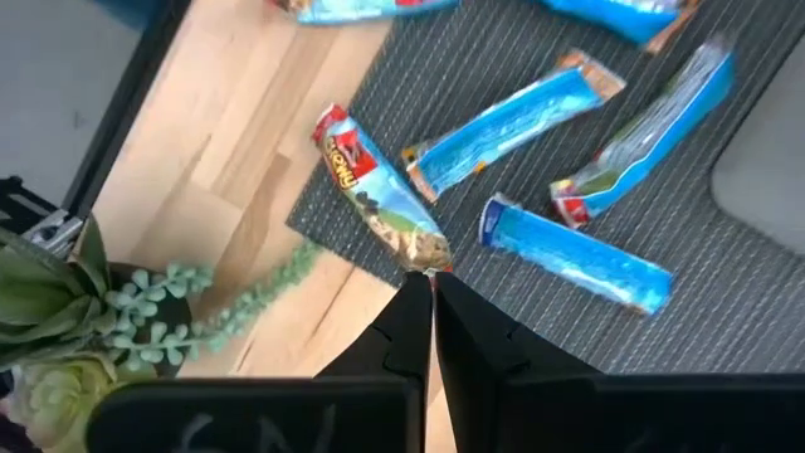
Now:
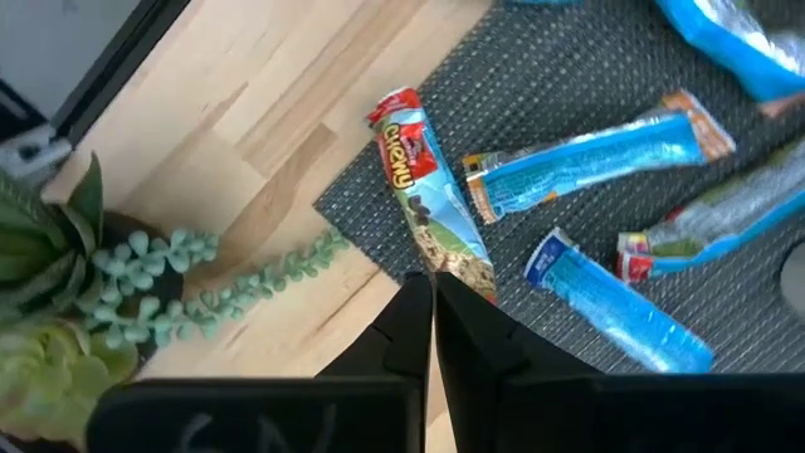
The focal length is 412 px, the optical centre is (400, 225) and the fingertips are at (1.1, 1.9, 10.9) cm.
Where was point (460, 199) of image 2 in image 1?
[405, 187]
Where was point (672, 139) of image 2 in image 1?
[566, 91]
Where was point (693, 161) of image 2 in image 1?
[591, 106]
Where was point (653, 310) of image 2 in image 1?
[606, 248]
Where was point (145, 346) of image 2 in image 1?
[161, 366]
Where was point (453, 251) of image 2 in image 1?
[405, 232]
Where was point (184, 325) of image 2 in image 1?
[192, 343]
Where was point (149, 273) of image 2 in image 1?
[152, 301]
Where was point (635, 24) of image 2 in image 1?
[516, 6]
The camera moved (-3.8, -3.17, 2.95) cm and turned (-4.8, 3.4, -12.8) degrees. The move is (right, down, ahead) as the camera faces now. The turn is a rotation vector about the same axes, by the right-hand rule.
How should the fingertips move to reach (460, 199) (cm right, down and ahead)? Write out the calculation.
In image 1: (405, 187)
Lens distortion: small
Without the rotation = (405, 187) rotated by (4.8, -3.4, 12.8) degrees = (393, 151)
Disparity in x = 393 - 460 = -67 px
Pixels from centre = 393 - 400 = -7 px
Depth = (focal length * move right - pixels from centre * move ahead) / disparity = (412 * (-3.8) - (-7) * 2.95) / (-67) = (-1565.6 - (-20.65)) / (-67) = -1544.95 / (-67) = 23.1 cm
Right of the camera = (x - centre x) * depth / focal length = (460 - 400) * 23.1 / 412 = 3.4 cm
Down from the camera = (y - centre y) * depth / focal length = (199 - 225) * 23.1 / 412 = -1.5 cm
From the fingertips = (right, down, depth) - fingertips = (3.4, -1.5, 23.1) - (1.1, 1.9, 10.9) = (2.3, -3.4, 12.2) cm
Between the fingers? no
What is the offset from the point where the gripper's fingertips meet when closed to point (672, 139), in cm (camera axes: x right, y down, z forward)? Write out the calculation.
In image 1: (566, 91)
Lens distortion: small
Without the rotation = (566, 91) rotated by (4.8, -3.4, 12.8) degrees = (572, 94)
Disparity in x = 572 - 672 = -100 px
Pixels from centre = 572 - 400 = 172 px
Depth = (focal length * move right - pixels from centre * move ahead) / disparity = (412 * (-3.8) - 172 * 2.95) / (-100) = (-1565.6 - 507.4) / (-100) = -2073 / (-100) = 20.7 cm
Right of the camera ≈ 13.8 cm
Down from the camera ≈ -4.4 cm
From the fingertips = (right, down, depth) - fingertips = (13.8, -4.4, 20.7) - (1.1, 1.9, 10.9) = (12.7, -6.3, 9.8) cm
Between the fingers? no
